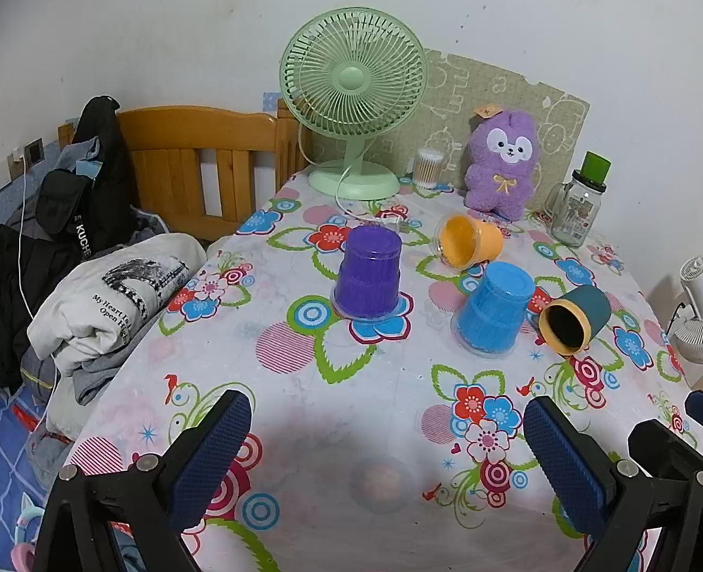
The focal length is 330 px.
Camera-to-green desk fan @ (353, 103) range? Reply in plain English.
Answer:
The camera is separated from the green desk fan @ (353, 103) by 42.7 centimeters.
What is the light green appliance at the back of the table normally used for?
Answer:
It is a fan, used to blow air and keep people cool.
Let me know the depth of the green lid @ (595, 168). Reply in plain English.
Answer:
The green lid @ (595, 168) appears at a camera distance of 44.5 centimeters.
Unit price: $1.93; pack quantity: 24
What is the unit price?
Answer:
The unit price is $1.93.
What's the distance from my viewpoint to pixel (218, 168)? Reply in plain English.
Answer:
In this image, the depth of pixel (218, 168) is roughly 73.4 centimeters.
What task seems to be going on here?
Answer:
The gripper seems to be about to handle or arrange the cups on the table.
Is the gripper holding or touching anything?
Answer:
No, its jaws are open and empty.
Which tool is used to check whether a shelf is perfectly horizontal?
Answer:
A spirit level
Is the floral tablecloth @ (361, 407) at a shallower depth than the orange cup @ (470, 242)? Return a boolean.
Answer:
true
